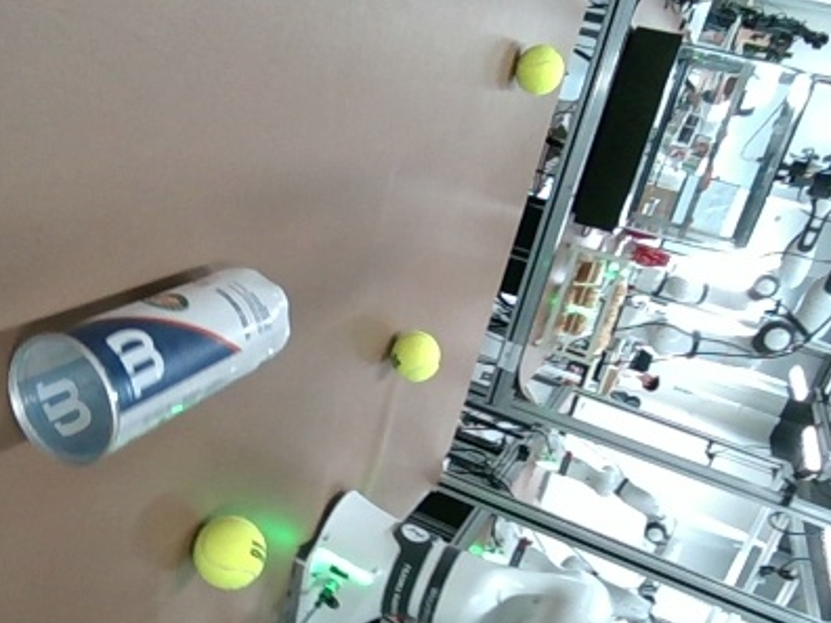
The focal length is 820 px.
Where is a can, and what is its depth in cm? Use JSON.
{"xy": [95, 387], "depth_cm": 43.6}
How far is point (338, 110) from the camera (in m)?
0.708
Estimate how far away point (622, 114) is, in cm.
205.2
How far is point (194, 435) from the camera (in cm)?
68.1
